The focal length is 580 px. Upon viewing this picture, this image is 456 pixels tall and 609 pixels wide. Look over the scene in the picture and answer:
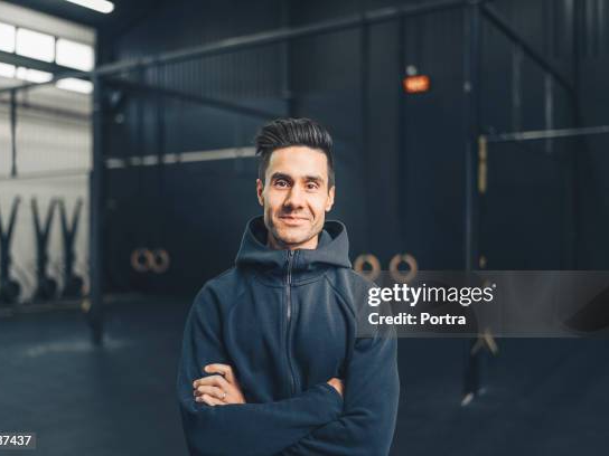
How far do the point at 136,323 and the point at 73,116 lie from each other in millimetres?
4153

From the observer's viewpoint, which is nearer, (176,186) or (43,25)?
(43,25)

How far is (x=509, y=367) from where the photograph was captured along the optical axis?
4.12m

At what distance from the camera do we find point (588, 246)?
5.69 metres

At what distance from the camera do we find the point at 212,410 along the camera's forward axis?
88 centimetres

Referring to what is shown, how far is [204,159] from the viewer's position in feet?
26.7

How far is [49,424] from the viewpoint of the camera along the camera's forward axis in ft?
9.42

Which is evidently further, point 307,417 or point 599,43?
point 599,43

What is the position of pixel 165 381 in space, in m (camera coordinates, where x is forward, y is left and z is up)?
(3.72, 0.91, -1.00)

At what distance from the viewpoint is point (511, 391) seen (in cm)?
347

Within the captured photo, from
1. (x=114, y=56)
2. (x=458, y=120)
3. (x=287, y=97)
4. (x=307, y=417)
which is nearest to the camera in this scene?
(x=307, y=417)

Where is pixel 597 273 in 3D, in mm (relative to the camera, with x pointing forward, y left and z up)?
(5394, -2716, -421)

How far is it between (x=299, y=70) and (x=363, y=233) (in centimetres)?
238

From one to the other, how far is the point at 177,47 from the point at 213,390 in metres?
8.30

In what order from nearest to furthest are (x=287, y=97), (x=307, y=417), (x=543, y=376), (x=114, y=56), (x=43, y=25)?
(x=307, y=417)
(x=543, y=376)
(x=43, y=25)
(x=287, y=97)
(x=114, y=56)

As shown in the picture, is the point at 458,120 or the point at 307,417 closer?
the point at 307,417

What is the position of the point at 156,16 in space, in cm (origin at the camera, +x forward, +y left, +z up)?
(796, 206, 295)

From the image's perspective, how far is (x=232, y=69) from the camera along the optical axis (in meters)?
8.02

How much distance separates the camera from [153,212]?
8.61 metres

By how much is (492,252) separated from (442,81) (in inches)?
76.9

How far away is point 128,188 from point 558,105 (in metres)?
6.27

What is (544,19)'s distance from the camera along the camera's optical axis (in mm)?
6042

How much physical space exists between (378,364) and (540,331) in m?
5.30
